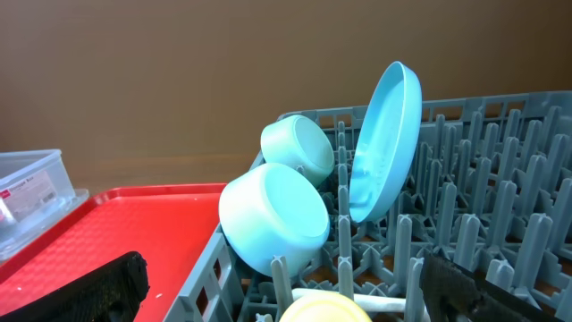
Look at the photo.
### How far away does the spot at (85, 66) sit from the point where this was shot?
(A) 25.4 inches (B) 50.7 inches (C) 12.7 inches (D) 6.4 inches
(A) 25.4 inches

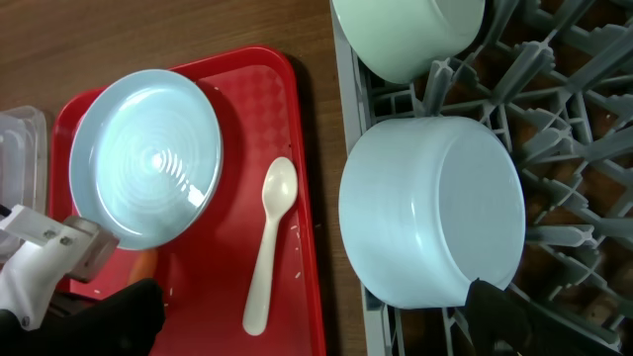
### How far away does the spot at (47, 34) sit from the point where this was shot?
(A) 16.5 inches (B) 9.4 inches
(A) 16.5 inches

